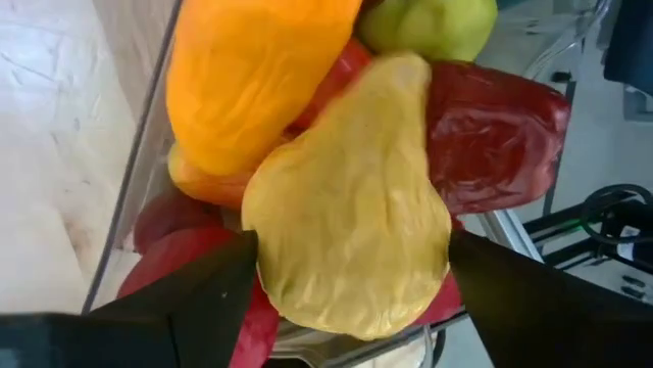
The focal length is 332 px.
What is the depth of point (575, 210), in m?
0.390
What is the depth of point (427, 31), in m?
0.166
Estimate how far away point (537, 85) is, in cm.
13.5
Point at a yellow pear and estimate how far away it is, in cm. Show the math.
Pixel: (352, 205)
Opposite edges: (330, 103), (362, 338)
Span in the image = √((362 - 330)² + (338 - 103)²) = 237 px
Actual span ≈ 7.9 cm
Depth = focal length × actual span / span in the image = 332 × 7.9 / 237 = 11.1 cm
